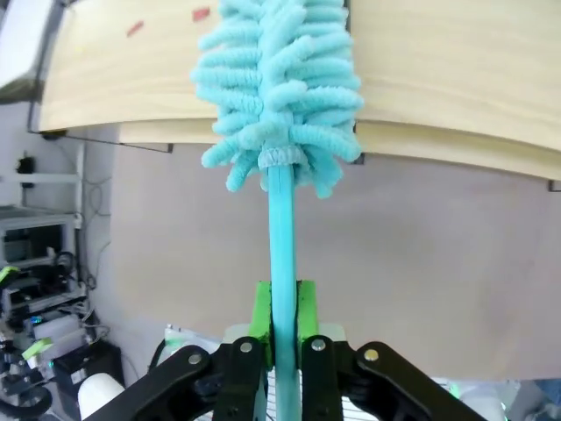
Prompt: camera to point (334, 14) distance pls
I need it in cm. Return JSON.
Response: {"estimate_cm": 12.5}

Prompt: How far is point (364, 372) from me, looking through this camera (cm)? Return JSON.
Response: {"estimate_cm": 9.2}

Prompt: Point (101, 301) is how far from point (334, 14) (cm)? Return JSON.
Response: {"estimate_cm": 237.9}

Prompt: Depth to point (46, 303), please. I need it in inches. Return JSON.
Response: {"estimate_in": 64.4}

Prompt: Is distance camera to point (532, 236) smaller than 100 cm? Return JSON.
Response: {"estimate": true}

